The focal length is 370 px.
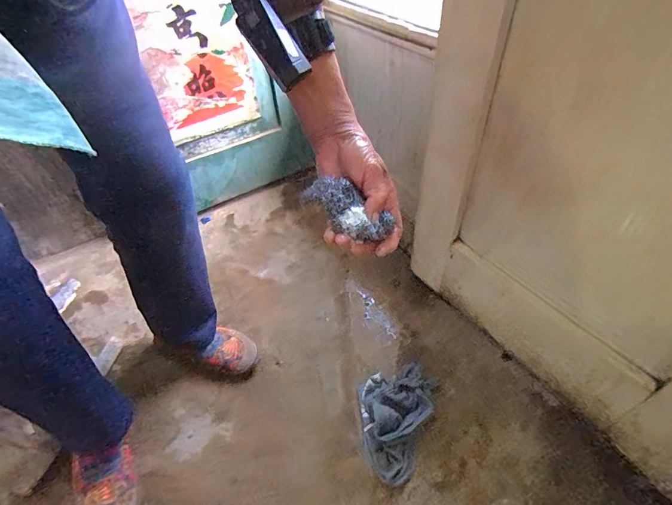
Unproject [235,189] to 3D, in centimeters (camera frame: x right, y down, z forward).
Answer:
(-28.3, -17.5, 105.1)

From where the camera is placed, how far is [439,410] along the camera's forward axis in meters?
0.667

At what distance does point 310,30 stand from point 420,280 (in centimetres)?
60.4

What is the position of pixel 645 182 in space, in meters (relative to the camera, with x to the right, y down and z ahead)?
(0.360, -0.082, 0.435)

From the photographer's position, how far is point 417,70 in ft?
2.480

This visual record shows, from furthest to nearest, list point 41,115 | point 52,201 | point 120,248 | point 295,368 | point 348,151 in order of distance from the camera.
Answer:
1. point 52,201
2. point 295,368
3. point 120,248
4. point 348,151
5. point 41,115

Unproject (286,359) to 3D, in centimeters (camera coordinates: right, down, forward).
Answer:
(-10.0, 21.3, 74.7)

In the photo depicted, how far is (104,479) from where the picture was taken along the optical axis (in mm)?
562

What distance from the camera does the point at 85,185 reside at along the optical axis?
46.8 cm

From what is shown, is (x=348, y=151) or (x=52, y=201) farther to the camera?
(x=52, y=201)

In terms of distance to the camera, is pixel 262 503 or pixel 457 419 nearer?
pixel 262 503

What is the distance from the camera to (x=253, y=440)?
64.4 centimetres

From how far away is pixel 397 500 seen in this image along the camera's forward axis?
568 mm

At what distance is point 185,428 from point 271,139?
72.9 cm

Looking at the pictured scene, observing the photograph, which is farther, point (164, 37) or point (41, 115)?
point (164, 37)

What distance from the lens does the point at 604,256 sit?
50.6cm

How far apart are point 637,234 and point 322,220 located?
0.664 m

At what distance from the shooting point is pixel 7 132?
0.163m

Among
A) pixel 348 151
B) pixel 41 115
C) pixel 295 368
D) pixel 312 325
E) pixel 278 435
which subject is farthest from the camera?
pixel 312 325

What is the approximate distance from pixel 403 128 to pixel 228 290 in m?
0.563

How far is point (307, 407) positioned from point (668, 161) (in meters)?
0.623

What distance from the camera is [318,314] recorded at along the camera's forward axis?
82.9 centimetres

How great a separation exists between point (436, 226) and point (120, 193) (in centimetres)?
52.1
